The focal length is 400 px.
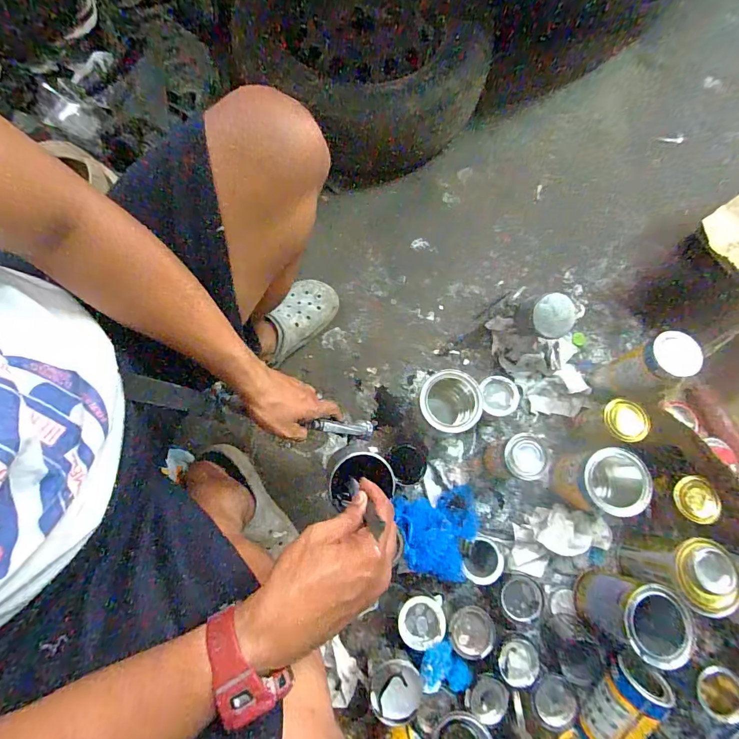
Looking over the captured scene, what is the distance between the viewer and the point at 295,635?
291 mm

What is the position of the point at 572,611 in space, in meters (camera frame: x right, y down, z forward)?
(0.342, 0.408, 0.674)

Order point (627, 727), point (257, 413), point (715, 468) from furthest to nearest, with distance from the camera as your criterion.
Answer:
point (715, 468)
point (627, 727)
point (257, 413)

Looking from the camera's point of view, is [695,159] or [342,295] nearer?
[342,295]

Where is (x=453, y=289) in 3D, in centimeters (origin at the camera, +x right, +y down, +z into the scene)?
(18.2, -17.3, 86.5)

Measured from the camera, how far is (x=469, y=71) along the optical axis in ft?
2.621

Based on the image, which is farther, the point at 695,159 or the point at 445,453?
the point at 695,159

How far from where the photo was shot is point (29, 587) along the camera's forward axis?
1.030 feet

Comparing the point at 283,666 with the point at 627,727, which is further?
the point at 627,727

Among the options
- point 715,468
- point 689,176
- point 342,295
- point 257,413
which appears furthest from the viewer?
point 689,176

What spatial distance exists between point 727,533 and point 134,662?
33.57 inches

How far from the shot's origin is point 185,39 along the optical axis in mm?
836

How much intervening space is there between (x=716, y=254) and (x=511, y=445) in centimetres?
51.8

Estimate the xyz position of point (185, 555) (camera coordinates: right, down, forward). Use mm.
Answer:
(-197, 199, 427)

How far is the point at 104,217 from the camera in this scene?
320mm

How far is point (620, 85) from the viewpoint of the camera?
1.063 meters

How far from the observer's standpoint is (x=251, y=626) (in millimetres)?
290

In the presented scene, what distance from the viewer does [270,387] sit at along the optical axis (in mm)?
482

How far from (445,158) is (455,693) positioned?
1.038 meters

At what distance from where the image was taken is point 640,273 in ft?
2.877

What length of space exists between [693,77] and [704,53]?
0.349 feet

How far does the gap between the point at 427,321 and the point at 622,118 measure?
77.3cm

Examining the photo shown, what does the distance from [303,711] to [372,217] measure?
2.781 feet
